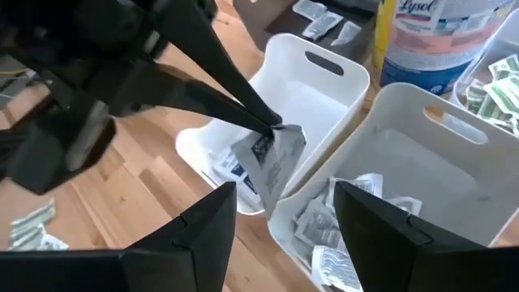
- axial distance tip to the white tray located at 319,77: 0.252 metres
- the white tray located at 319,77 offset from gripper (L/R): 0.060 metres right
